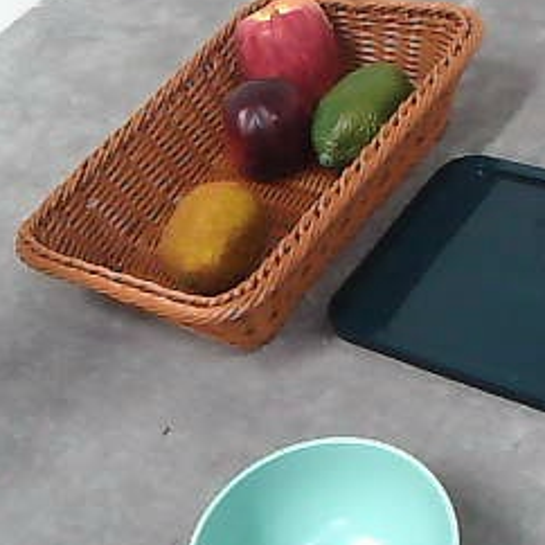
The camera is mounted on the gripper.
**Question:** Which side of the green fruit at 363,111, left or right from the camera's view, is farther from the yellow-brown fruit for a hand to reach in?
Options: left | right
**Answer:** right

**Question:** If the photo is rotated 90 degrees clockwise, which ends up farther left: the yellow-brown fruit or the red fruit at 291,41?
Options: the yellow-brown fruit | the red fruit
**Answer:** the yellow-brown fruit

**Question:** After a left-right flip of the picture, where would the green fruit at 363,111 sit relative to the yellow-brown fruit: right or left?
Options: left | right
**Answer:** left

